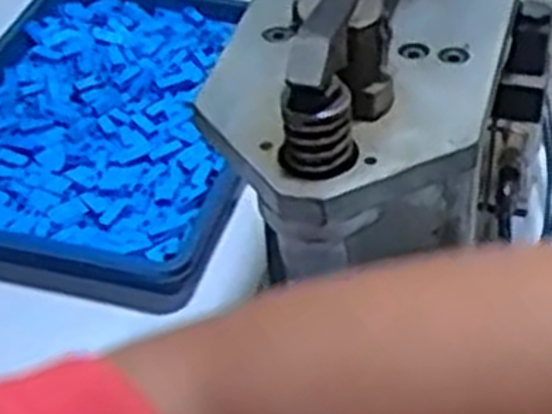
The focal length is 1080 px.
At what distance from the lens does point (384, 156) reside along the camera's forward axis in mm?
475

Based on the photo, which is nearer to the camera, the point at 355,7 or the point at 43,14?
the point at 355,7

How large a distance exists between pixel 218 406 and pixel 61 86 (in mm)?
606

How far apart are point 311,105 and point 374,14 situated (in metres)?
0.06

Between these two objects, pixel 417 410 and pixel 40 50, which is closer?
pixel 417 410

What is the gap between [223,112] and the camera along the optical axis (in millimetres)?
511

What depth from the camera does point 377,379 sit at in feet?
0.86

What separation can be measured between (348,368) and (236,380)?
0.03 m

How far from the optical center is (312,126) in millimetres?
457

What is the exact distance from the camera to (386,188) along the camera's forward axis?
472 millimetres

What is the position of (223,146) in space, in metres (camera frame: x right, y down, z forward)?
(-0.023, -0.027, 0.496)

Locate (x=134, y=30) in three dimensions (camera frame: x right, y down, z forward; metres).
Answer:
(-0.114, -0.143, 0.904)

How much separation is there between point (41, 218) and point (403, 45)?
1.072 ft

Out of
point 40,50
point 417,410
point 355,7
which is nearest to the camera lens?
point 417,410

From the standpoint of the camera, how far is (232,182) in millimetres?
763

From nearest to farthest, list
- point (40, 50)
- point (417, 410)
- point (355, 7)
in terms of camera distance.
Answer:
1. point (417, 410)
2. point (355, 7)
3. point (40, 50)

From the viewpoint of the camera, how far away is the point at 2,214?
0.76 m

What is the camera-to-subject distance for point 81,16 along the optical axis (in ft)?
2.99

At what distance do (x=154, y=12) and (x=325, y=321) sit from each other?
0.67m

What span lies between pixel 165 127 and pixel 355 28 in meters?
0.37

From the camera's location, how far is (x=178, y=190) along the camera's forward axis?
2.512ft

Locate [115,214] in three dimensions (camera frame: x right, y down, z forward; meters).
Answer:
(-0.111, 0.005, 0.764)
